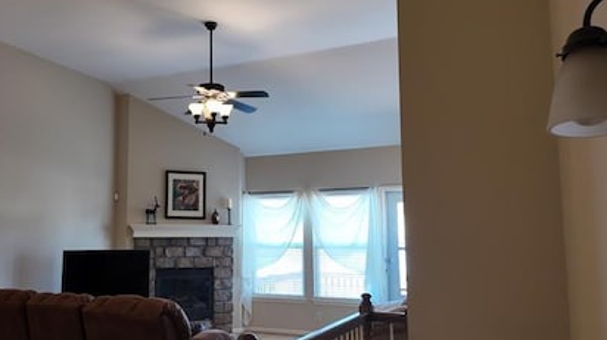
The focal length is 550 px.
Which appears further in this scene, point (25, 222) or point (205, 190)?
point (205, 190)

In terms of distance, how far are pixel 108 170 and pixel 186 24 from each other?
2925 millimetres

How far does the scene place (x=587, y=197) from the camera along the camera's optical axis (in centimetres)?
203

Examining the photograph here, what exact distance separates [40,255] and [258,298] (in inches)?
136

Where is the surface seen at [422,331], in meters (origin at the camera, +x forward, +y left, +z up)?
(2.59, -0.54, -0.75)

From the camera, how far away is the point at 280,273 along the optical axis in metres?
8.35

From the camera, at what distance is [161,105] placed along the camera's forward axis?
7.57m

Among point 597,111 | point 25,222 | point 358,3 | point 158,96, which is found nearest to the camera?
point 597,111

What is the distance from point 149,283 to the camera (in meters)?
7.03

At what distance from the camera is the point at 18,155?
5820 mm

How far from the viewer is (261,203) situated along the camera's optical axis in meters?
8.57

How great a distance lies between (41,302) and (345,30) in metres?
3.68

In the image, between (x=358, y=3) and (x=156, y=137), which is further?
(x=156, y=137)

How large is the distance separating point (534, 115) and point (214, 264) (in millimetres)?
6072

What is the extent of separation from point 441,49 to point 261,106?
4.68 metres

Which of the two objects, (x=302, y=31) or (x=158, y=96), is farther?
(x=158, y=96)

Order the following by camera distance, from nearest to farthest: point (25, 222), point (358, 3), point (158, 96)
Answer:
point (358, 3)
point (25, 222)
point (158, 96)

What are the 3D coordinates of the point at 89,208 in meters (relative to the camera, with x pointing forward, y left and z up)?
(6.87, 2.79, -0.50)

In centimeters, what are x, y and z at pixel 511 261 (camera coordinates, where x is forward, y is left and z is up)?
(249, -89, -40)

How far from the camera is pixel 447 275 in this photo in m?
2.57

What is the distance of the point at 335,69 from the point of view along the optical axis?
636cm

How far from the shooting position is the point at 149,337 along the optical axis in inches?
143

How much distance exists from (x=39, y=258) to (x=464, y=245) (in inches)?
204
